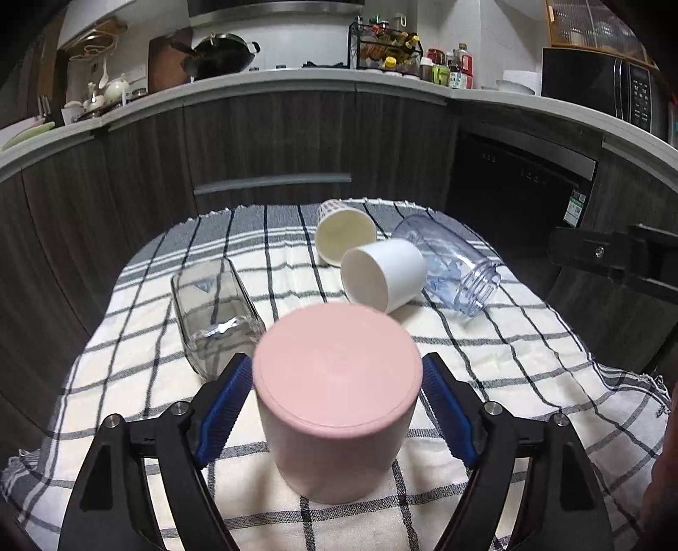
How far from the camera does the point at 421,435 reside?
0.503 ft

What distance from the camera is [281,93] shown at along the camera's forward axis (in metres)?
0.668

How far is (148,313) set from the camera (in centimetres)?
23.9

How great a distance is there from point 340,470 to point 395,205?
1.610 feet

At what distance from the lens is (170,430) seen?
0.187ft

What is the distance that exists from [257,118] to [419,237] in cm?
76.8

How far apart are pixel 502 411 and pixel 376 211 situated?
1.435 ft

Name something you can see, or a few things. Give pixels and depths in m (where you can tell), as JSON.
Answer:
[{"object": "white cup", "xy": [384, 274], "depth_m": 0.210}, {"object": "paper cup", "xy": [343, 237], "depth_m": 0.302}, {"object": "clear square glass", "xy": [212, 314]}, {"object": "clear plastic jar", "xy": [454, 265]}, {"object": "checked tablecloth", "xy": [487, 382], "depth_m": 0.187}, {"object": "pink cup", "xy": [337, 399], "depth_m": 0.073}]

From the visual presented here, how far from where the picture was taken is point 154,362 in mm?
190

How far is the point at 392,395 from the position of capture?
2.91 inches

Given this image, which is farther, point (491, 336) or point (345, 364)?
point (491, 336)

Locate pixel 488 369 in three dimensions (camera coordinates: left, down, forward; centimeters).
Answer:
(-13.8, 7.3, 19.8)

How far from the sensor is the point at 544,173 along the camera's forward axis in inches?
18.18

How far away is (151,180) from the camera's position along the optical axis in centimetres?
74.4

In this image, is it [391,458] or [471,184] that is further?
[471,184]

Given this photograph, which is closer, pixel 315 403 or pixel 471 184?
pixel 315 403

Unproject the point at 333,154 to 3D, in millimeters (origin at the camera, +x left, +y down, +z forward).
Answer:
(7, -475, 842)

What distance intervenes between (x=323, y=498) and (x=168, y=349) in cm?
18.7
